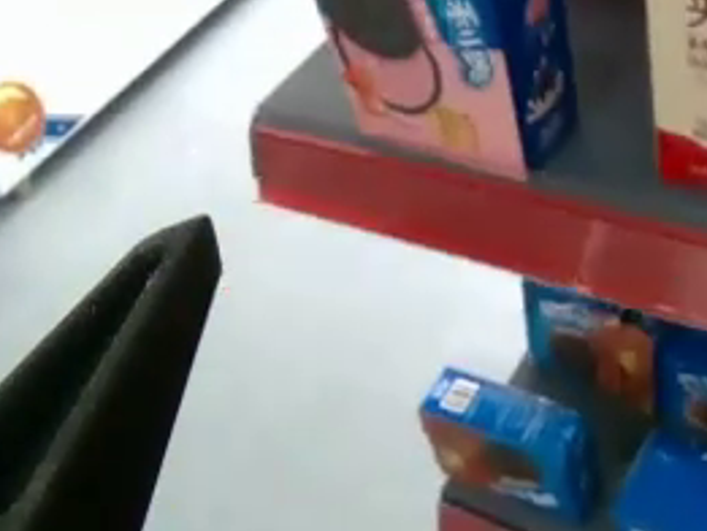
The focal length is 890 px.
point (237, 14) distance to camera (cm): 245.2
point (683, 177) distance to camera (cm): 35.6
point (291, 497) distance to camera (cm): 145.8
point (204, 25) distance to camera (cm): 246.7
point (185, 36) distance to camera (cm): 244.9
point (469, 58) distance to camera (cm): 35.2
